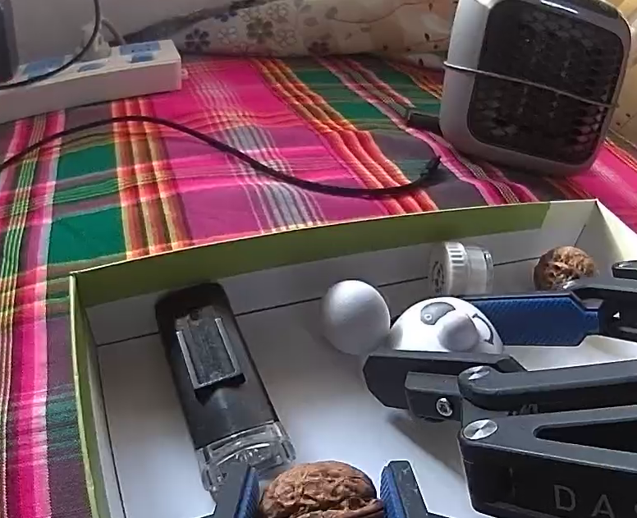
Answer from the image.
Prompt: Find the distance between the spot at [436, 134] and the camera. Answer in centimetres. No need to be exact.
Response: 35

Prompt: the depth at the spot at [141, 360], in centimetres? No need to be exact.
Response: 16

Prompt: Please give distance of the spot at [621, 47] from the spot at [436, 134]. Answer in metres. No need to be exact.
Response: 0.15

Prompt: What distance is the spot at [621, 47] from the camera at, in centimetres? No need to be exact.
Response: 26

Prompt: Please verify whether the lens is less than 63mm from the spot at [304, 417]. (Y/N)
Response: N.

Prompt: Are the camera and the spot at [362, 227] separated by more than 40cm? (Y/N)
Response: N.

